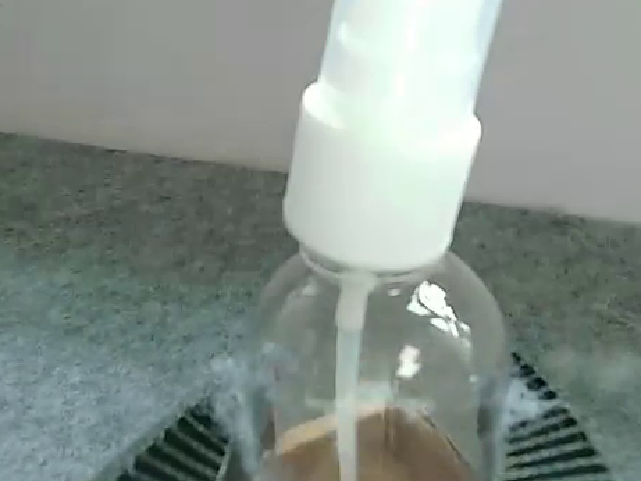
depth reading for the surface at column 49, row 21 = 13.4 inches.
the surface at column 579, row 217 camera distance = 12.5 inches.
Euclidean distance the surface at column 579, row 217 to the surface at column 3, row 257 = 10.9 inches.
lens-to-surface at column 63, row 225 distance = 12.3 inches.
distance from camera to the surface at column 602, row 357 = 9.3 inches.
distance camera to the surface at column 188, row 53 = 13.0 inches.
